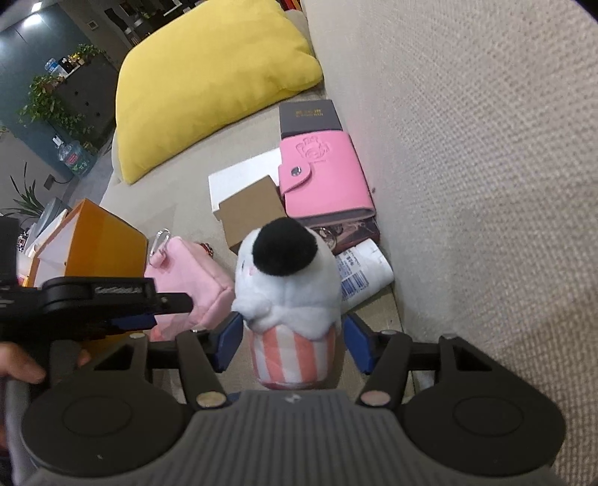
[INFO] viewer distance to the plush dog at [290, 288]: 12.2 cm
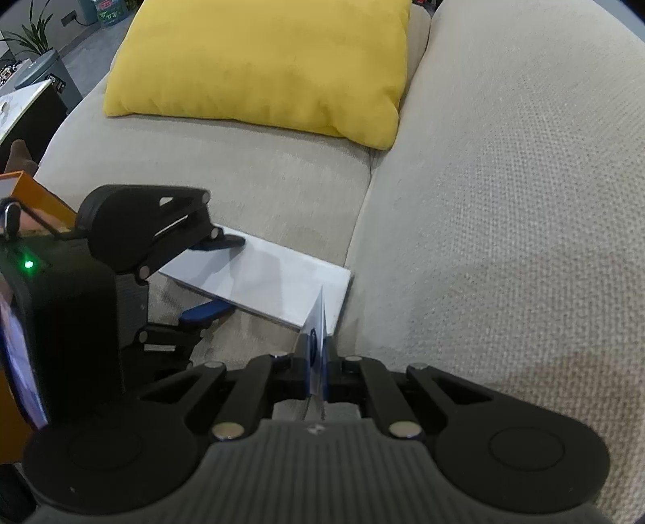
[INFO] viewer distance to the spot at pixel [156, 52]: 26.0 cm
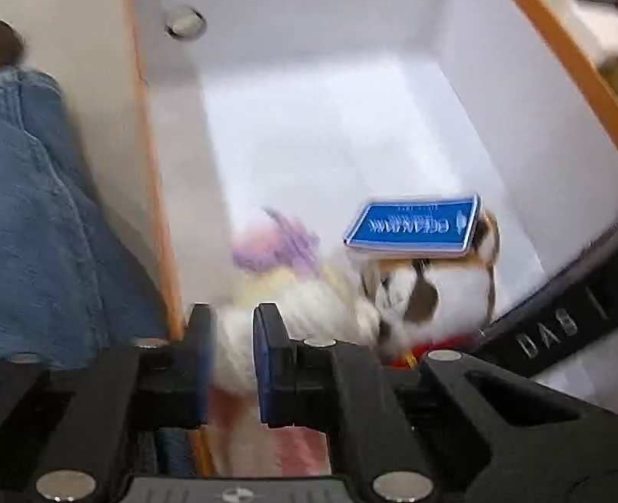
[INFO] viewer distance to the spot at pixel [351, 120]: 37.0 cm
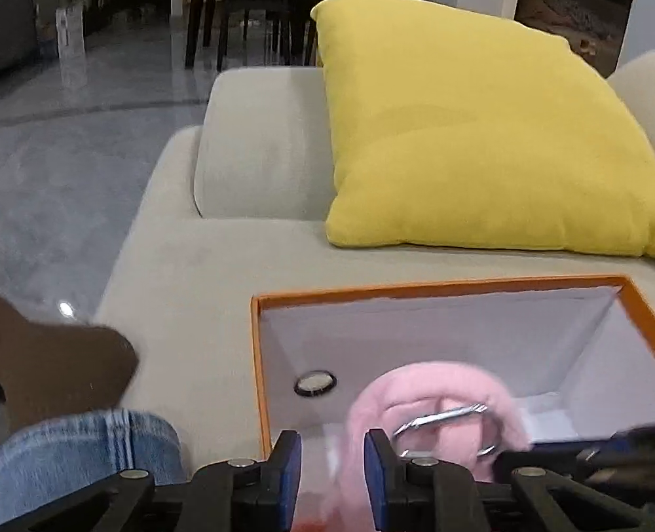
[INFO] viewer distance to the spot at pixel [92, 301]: 95.6 cm
